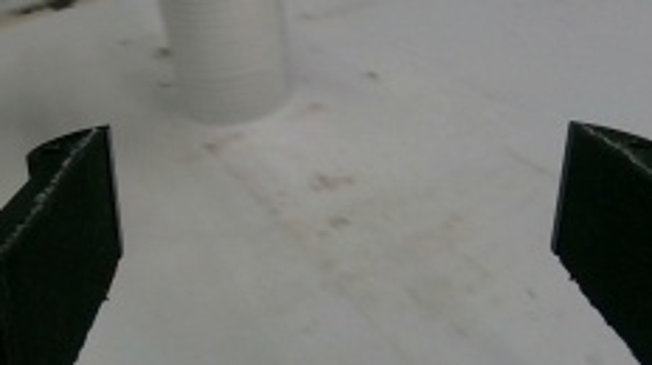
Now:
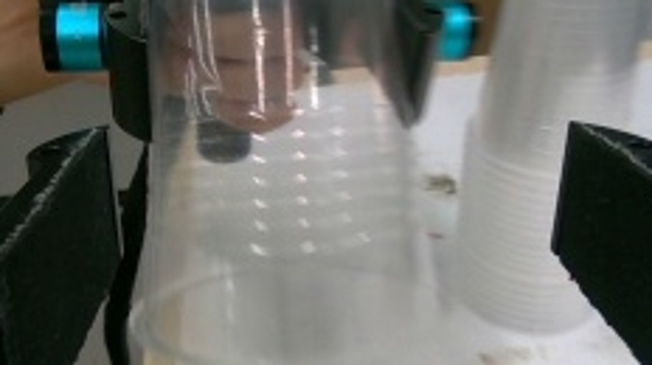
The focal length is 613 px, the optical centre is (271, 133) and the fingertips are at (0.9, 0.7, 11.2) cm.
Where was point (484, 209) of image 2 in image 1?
[179, 25]
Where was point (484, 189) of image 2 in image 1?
[174, 7]
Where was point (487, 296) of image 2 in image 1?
[198, 102]
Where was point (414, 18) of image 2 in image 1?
out of view
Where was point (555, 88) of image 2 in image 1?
out of view
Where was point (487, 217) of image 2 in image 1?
[183, 31]
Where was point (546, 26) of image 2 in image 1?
out of view
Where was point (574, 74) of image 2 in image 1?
out of view
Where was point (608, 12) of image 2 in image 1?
out of view
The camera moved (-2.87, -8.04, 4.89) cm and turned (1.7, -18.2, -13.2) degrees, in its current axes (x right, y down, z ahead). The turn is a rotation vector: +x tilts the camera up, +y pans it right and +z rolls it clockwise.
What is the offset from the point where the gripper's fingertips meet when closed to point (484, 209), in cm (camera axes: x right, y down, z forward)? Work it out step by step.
Match in image 1: (179, 25)
Lens distortion: small
Corrected for the turn = (179, 25) rotated by (-1.7, 18.2, 13.2) degrees = (399, 47)
Parallax in y = 47 − 209 = -162 px
Pixels from centre = 47 − 133 = -86 px
Depth = (focal length × move down − pixels from centre × move ahead) ÷ parallax = (613 × (-8.04) − (-86) × 4.89) ÷ (-162) = (-4928.52 − (-420.54)) ÷ (-162) = -4507.98 ÷ (-162) = 27.8 cm
Right of the camera = (x − centre x) × depth ÷ focal length = (484 − 271) × 27.8 ÷ 613 = 9.7 cm
Down from the camera = (y − centre y) × depth ÷ focal length = (209 − 133) × 27.8 ÷ 613 = 3.4 cm
From the fingertips = (right, down, depth) − fingertips = (9.7, 3.4, 27.8) − (0.9, 0.7, 11.2) = (8.8, 2.7, 16.6) cm
If I closed now, would that point be between the fingertips? no
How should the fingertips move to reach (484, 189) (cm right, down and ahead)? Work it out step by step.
Match in image 1: (174, 7)
Lens distortion: small
Corrected for the turn = (174, 7) rotated by (-1.7, 18.2, 13.2) degrees = (398, 29)
Parallax in y = 29 − 189 = -160 px
Pixels from centre = 29 − 133 = -104 px
Depth = (focal length × move down − pixels from centre × move ahead) ÷ parallax = (613 × (-8.04) − (-104) × 4.89) ÷ (-160) = (-4928.52 − (-508.56)) ÷ (-160) = -4419.96 ÷ (-160) = 27.6 cm
Right of the camera = (x − centre x) × depth ÷ focal length = (484 − 271) × 27.6 ÷ 613 = 9.6 cm
Down from the camera = (y − centre y) × depth ÷ focal length = (189 − 133) × 27.6 ÷ 613 = 2.5 cm
From the fingertips = (right, down, depth) − fingertips = (9.6, 2.5, 27.6) − (0.9, 0.7, 11.2) = (8.7, 1.8, 16.4) cm
If I closed now, would that point be between the fingertips? no
